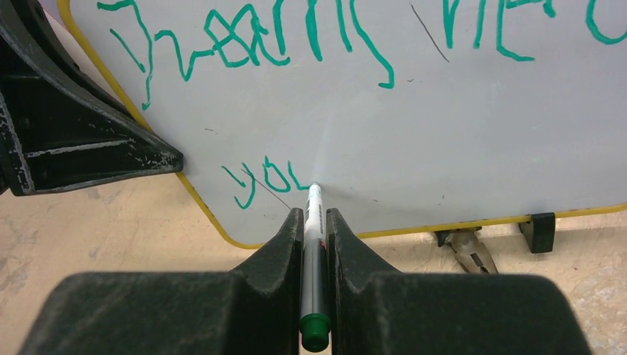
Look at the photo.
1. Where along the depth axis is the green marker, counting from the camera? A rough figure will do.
About 0.10 m.
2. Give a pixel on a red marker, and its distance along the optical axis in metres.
Not in frame.
